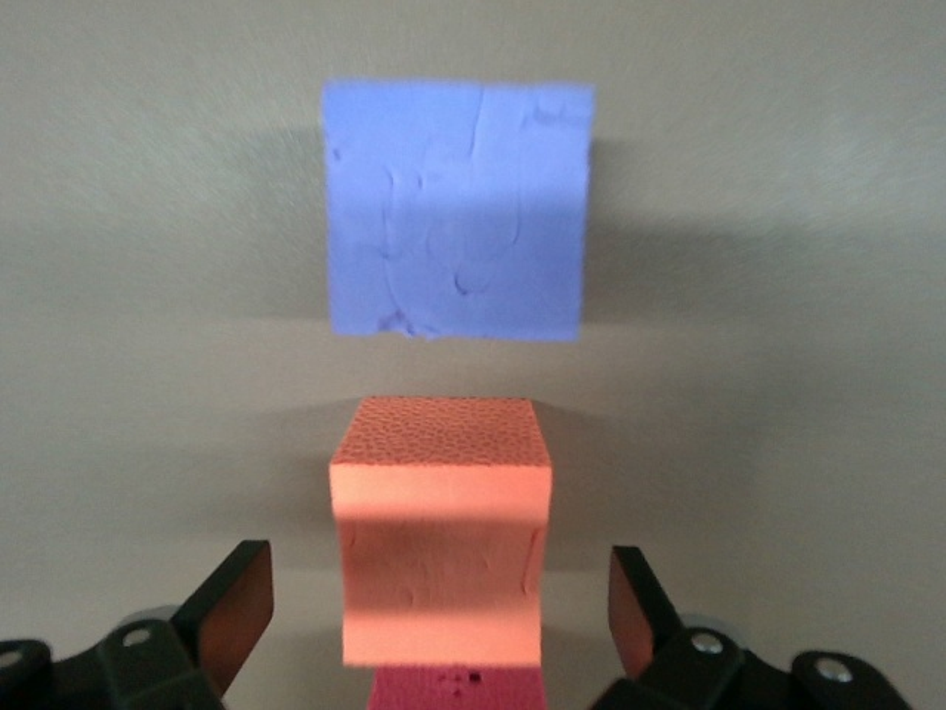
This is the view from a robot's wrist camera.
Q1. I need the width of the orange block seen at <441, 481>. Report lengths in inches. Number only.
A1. 2.2

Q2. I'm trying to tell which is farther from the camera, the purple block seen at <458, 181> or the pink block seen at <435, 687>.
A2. pink block

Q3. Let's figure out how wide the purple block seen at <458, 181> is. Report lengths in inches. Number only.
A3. 2.4

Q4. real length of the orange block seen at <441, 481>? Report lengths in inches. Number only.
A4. 3.2

